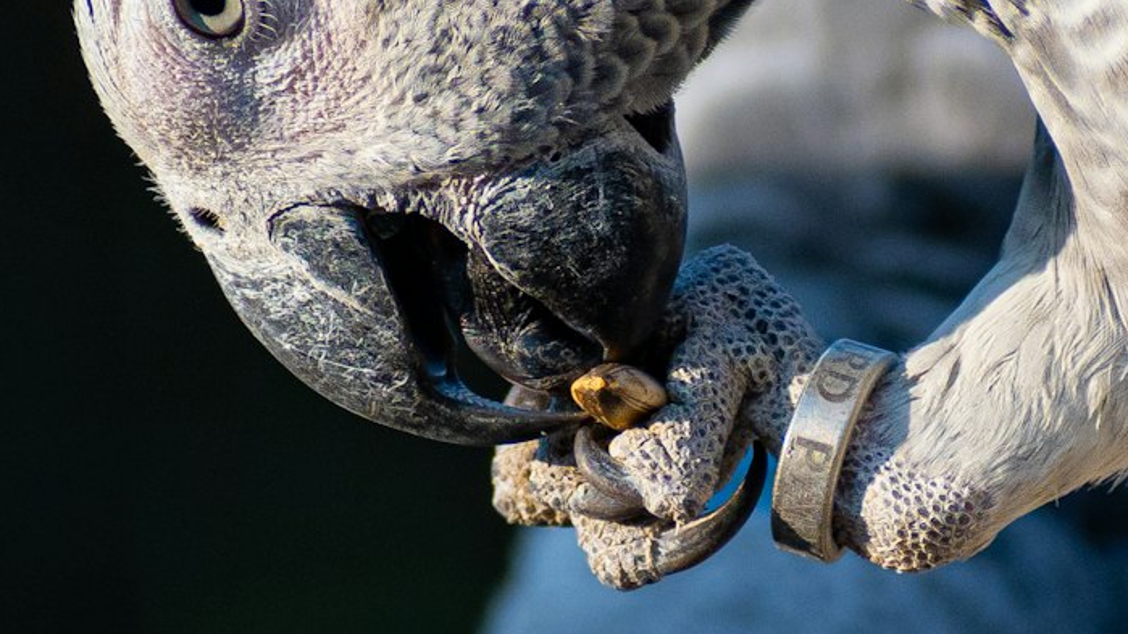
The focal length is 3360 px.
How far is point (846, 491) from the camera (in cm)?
21.3
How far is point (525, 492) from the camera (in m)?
0.224
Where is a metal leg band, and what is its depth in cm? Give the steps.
Location: (822, 447)
Edge pixels: (793, 552), (854, 339)
Span in pixels = √((854 - 793)² + (552 - 339)²) = 222 px
Physical span ≈ 1.4 cm
Depth = focal length · physical span / span in pixels = 3360 · 1.4 / 222 = 21.2 cm
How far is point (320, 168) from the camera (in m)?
0.209
